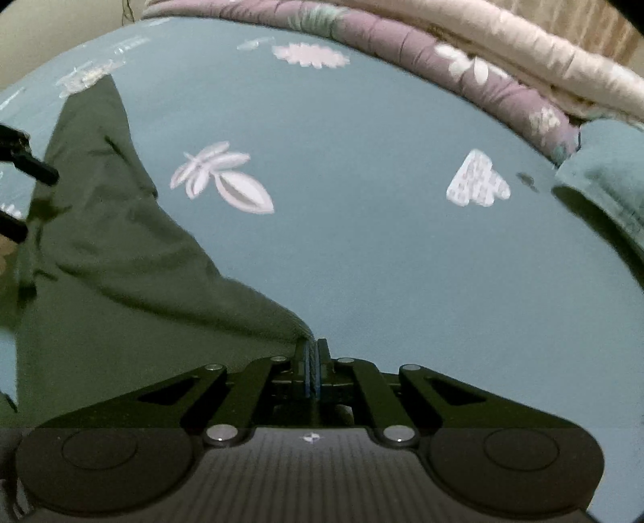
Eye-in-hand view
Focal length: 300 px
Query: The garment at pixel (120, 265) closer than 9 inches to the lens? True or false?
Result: True
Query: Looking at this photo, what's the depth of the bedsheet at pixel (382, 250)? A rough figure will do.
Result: The bedsheet at pixel (382, 250) lies at roughly 9 inches from the camera.
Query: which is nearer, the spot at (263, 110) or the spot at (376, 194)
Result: Between the spot at (263, 110) and the spot at (376, 194), the one closer to the camera is the spot at (376, 194).
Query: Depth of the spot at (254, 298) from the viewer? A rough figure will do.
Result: As far as I can tell, the spot at (254, 298) is 6 inches from the camera.
